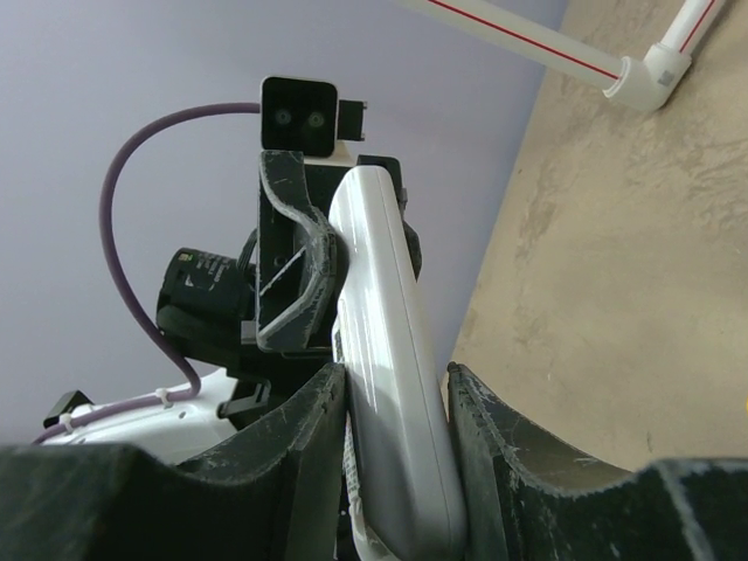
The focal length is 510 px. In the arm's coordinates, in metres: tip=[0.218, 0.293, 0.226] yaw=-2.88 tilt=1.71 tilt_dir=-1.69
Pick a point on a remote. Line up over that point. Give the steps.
Remote: at (385, 326)
Going straight down, the gripper lands: right of the image
Error right in the image ≈ 0.016 m, after correcting for the viewing angle (in raw pixels, the point is left of the landing spot)
Error up in the image ≈ -0.003 m
Image right, in the arm's axes = (cos(yaw), sin(yaw)) = (cos(-2.88), sin(-2.88)) = (-0.966, -0.259)
Image up, in the arm's axes = (-sin(yaw), cos(yaw)) = (0.259, -0.966)
Move = error right * image right + error up * image up = 0.016 * (-0.966, -0.259) + (-0.003) * (0.259, -0.966) = (-0.016, -0.001) m
Target = tip + move = (0.218, 0.293) + (-0.016, -0.001) = (0.202, 0.292) m
Distance to move = sqrt((-0.016)^2 + (-0.001)^2) = 0.016 m
Already lined up (within 0.02 m)? 0.016 < 0.02, so yes
